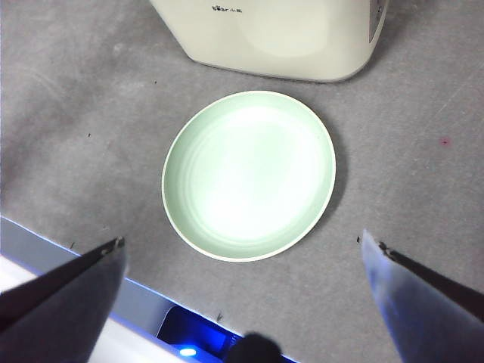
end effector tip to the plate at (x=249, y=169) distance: 26.5 centimeters
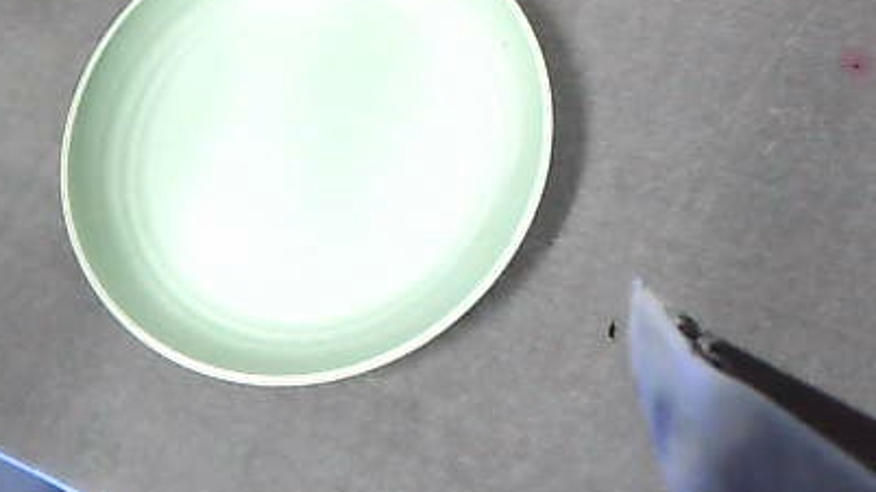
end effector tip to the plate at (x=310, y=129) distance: 27.4 centimeters
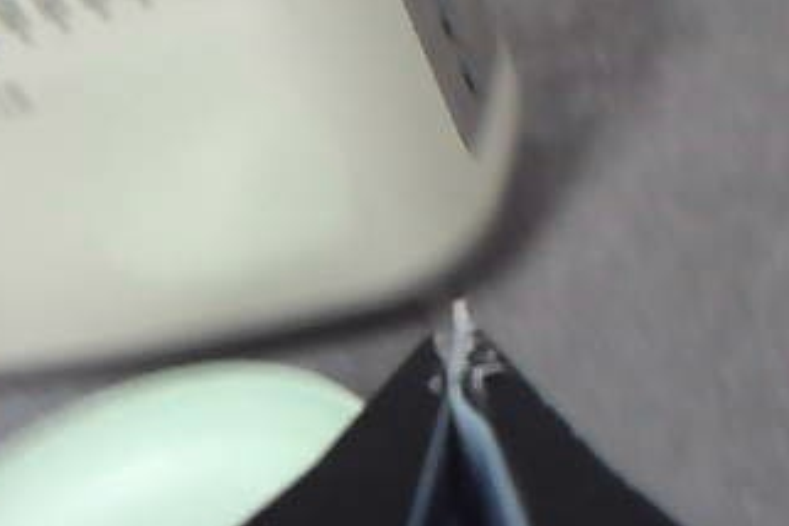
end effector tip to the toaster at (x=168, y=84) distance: 21.4 centimeters
